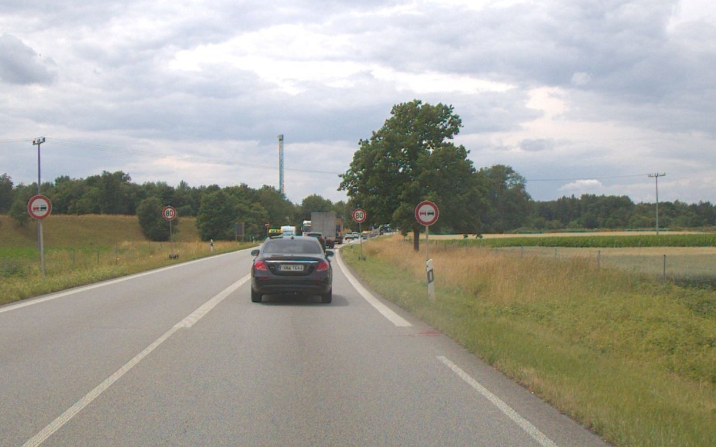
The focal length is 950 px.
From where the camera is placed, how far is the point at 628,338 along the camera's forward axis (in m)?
16.4

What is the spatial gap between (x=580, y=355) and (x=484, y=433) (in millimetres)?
5355

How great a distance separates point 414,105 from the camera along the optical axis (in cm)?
7573

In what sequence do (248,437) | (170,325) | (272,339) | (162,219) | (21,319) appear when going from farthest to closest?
(162,219), (21,319), (170,325), (272,339), (248,437)

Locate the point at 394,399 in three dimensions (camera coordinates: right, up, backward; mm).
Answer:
(339, -1555, -8819)

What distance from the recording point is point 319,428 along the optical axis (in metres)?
7.46

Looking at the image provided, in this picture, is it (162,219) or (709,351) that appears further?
(162,219)

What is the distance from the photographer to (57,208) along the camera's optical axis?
2964cm

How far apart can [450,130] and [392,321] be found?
62.0m

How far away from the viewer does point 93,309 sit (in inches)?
743

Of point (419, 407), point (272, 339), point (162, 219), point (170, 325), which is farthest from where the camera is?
point (162, 219)

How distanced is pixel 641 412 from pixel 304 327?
26.9ft

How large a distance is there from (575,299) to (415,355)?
1211 cm

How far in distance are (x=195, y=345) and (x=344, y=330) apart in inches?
116

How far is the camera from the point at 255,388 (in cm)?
929

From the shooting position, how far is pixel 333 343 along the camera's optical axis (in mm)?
13221

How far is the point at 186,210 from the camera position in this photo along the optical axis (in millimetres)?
52814

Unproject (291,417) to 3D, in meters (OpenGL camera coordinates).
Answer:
(-0.54, -1.51, -7.70)

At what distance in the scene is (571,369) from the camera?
33.8 ft

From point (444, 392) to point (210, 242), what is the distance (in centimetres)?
6054

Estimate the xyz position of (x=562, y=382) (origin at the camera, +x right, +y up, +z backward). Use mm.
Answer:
(1969, -1466, -9271)

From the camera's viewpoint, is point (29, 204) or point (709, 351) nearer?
point (709, 351)

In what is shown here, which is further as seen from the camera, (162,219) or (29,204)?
(162,219)
